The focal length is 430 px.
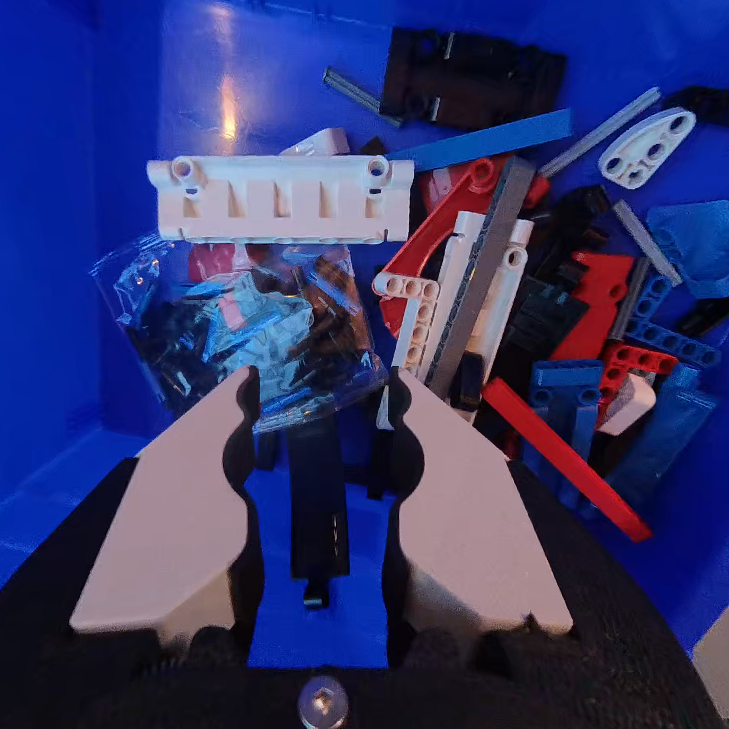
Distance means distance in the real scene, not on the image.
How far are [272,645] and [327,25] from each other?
212 mm

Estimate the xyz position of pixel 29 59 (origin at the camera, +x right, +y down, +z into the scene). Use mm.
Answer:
(-109, -97, 141)

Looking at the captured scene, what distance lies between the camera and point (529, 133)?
0.499 ft

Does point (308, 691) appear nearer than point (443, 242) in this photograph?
Yes

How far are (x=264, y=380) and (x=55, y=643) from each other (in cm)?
12.3

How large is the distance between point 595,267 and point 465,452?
0.101 metres

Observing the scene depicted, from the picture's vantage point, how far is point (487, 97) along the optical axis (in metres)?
0.159

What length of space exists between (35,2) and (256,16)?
70 mm

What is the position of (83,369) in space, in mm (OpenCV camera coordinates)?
(-131, 4, 187)

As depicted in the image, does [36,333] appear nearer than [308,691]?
No

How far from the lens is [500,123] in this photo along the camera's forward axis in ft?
0.530

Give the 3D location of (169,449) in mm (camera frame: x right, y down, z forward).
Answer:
(-44, 20, 90)

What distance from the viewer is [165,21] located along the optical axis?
0.529 feet

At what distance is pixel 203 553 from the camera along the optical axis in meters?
0.066

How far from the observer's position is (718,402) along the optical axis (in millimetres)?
172

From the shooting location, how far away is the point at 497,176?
0.159 meters

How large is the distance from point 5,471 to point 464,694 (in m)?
0.186

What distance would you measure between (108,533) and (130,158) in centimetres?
16.1

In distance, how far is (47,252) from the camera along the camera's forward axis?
0.159m

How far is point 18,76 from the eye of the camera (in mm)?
138
